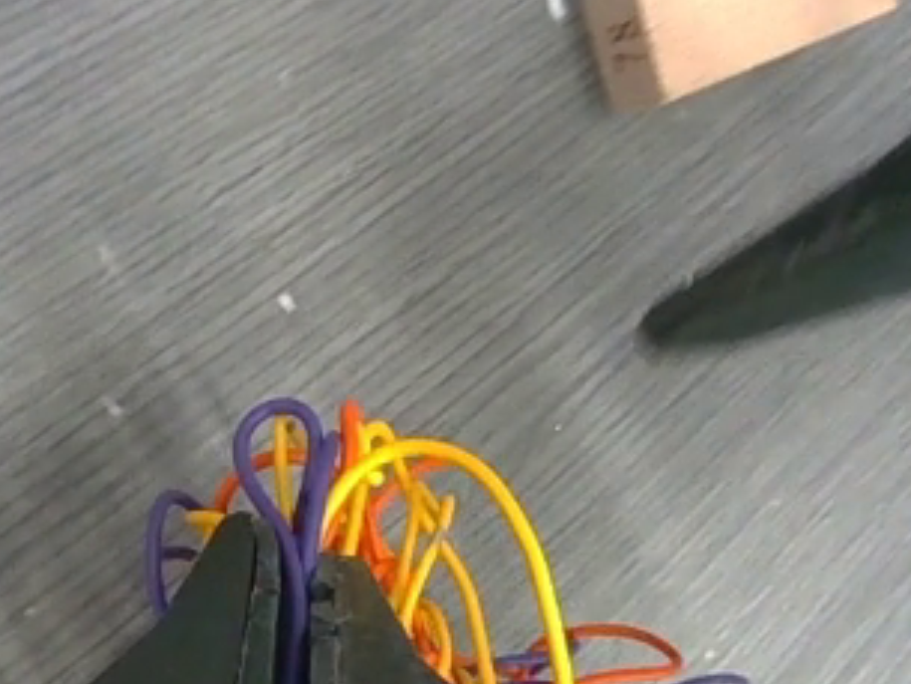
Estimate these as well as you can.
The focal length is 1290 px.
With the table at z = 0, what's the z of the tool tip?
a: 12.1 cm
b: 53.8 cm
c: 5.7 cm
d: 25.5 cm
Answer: c: 5.7 cm
